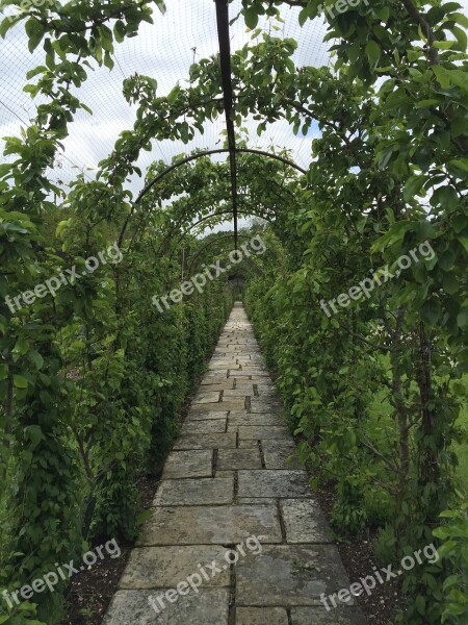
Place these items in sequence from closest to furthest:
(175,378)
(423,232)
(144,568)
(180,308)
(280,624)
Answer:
1. (423,232)
2. (280,624)
3. (144,568)
4. (175,378)
5. (180,308)

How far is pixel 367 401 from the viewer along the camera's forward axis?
2797 mm

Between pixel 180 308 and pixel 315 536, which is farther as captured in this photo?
pixel 180 308

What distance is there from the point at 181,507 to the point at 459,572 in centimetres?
199

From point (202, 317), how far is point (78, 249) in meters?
6.84

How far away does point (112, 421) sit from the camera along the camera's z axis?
8.75 ft

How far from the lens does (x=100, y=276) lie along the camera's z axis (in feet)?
6.84

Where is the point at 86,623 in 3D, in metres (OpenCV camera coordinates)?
(-0.71, 1.49, 2.29)

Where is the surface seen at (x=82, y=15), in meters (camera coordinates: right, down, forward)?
(-0.55, -1.09, 1.74)

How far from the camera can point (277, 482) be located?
12.9 ft

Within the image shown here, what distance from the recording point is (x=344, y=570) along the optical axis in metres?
2.70

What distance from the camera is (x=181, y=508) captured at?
348 centimetres

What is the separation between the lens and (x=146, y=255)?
3.93 meters

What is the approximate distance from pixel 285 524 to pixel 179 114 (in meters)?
2.88

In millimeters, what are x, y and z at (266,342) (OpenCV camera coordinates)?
(540, 489, 7848)

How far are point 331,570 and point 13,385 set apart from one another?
2.05m

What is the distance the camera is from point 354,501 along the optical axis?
3051 millimetres

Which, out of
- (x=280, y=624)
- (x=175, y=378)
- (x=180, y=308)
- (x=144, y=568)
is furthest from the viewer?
(x=180, y=308)

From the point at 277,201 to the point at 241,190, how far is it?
133 centimetres

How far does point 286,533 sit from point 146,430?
3.79 feet

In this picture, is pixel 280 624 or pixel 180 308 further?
pixel 180 308

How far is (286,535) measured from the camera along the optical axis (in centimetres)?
308

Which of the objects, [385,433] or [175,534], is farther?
[175,534]
